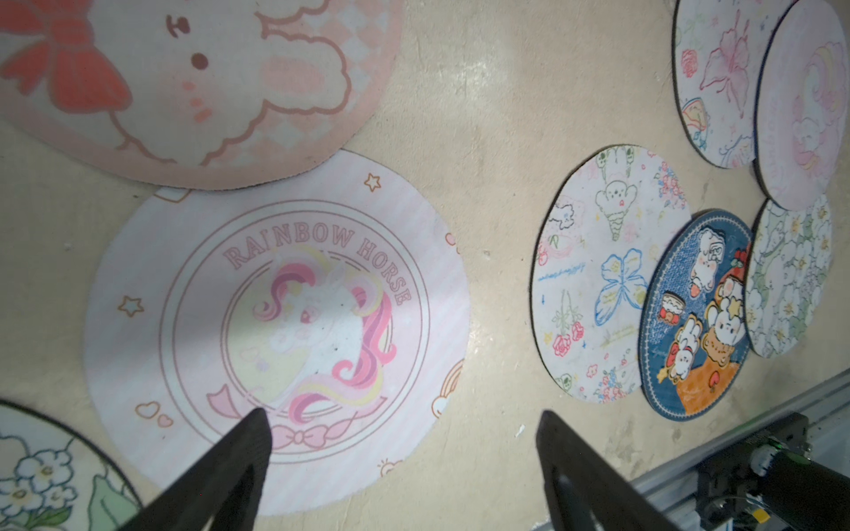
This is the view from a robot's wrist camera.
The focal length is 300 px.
1. If I slice the image with a vertical cut through the gripper, which piece, right or left, would contain the red bow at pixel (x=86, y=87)?
Left
2. Is nudging the red bow to the right in the camera frame the way to close the gap between it and the gripper?
Yes
